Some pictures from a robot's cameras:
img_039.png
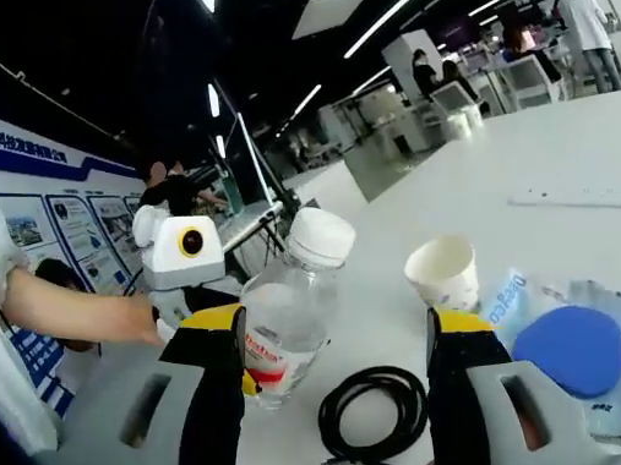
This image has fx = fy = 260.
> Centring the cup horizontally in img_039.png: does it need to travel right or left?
left
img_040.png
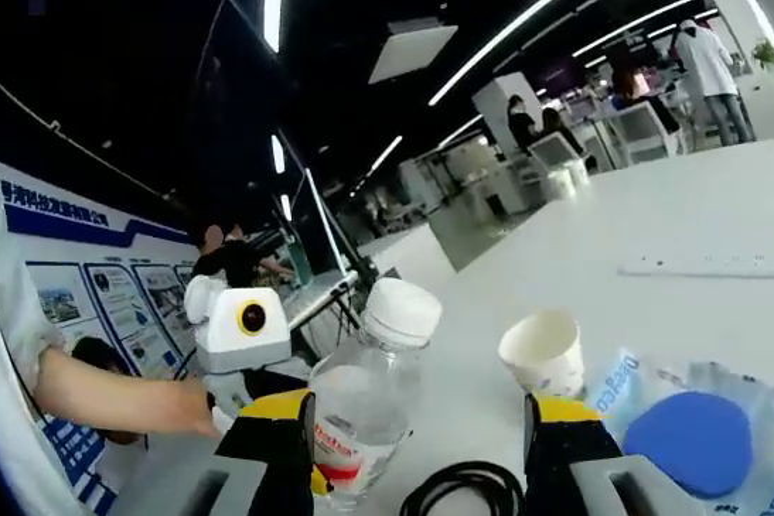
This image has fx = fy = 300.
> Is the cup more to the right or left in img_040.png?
right
